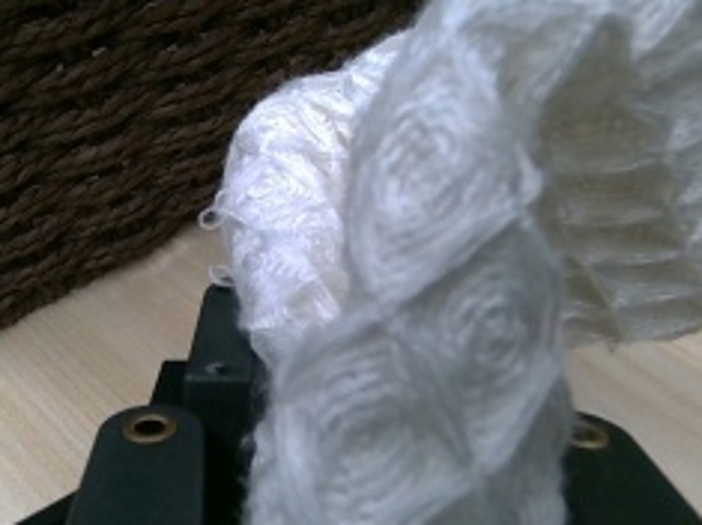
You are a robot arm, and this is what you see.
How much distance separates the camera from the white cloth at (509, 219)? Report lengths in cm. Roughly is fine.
6 cm
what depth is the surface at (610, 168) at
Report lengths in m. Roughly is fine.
0.07 m
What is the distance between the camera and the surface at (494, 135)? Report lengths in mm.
58 mm
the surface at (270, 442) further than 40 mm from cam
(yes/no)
yes
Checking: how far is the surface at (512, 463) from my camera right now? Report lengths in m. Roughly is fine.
0.06 m
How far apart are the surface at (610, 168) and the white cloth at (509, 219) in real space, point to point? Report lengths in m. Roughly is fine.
0.02 m
